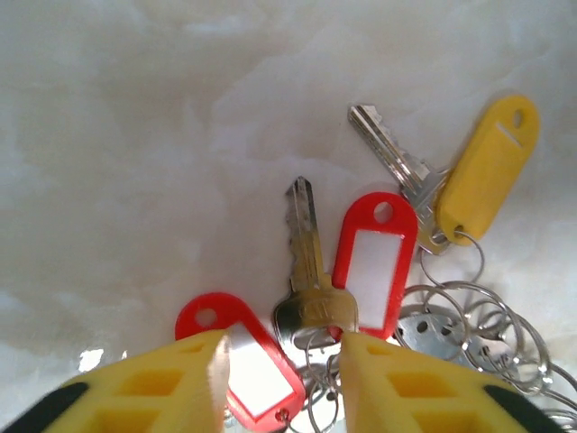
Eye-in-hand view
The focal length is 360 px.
Q1. Which direction, left or right as seen in the image, should the yellow tag at (501, 144) be nudged to get it farther from the red tag at (380, 229)?
a) right
b) left
A1. a

Q2. Reading the objects left to right like words in a sentence, does the yellow tag at (501, 144) come after or before the red tag at (380, 229)?
a) before
b) after
A2. b

Q3. In top-left-origin pixel coordinates, is the y of the red tag at (380, 229) minus the y of the yellow tag at (501, 144) positive or negative?
a) negative
b) positive
A3. b

